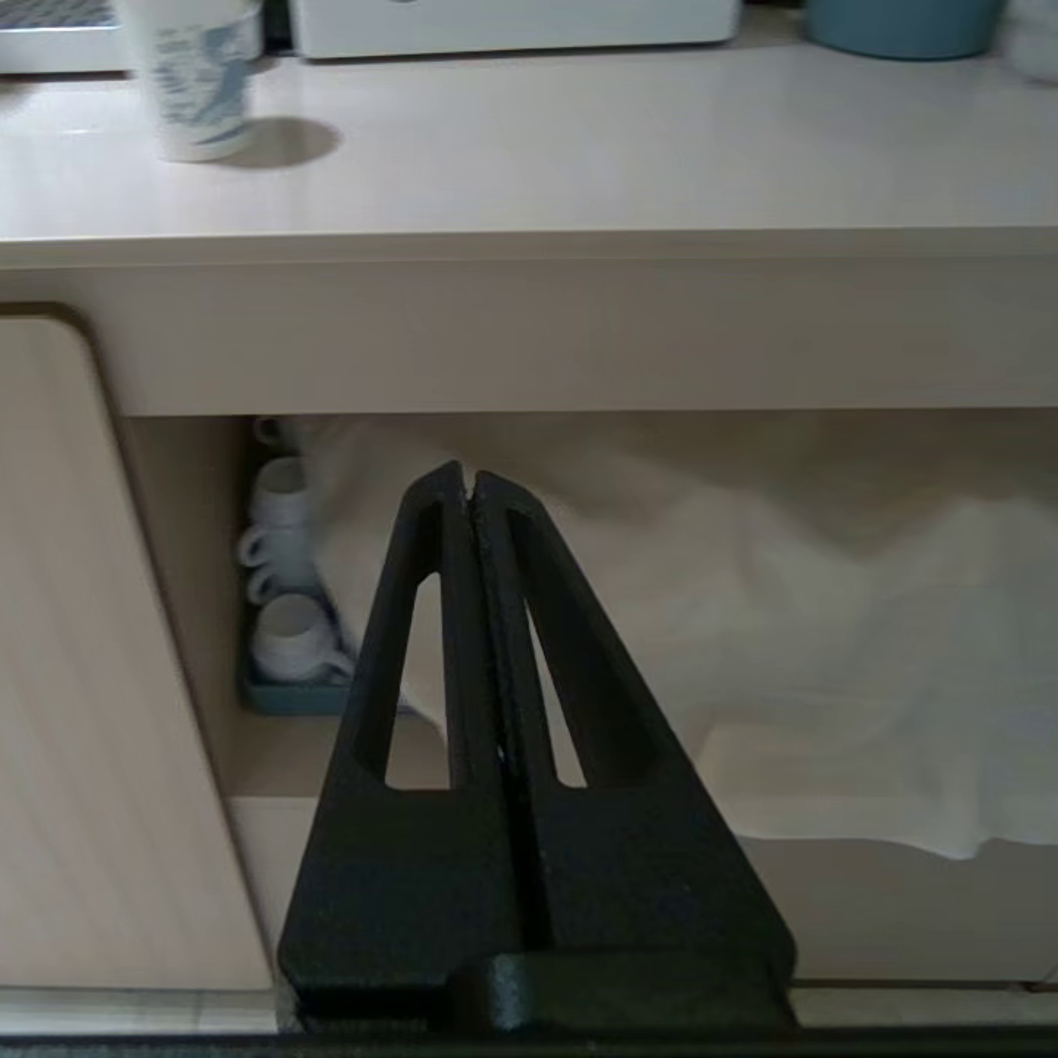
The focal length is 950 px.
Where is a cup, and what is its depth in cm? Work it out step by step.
Pixel: (297, 651)
Opposite edges: (250, 638), (338, 638)
Span in pixels = 338 - 250 = 88 px
Actual span ≈ 7.5 cm
Distance from the camera = focal length * actual span / span in pixels = 950 * 7.5 / 88 = 81.0 cm
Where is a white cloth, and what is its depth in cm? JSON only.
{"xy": [904, 585], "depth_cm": 70.5}
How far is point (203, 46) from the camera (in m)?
0.455
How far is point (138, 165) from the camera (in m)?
0.498
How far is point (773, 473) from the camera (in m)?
0.712
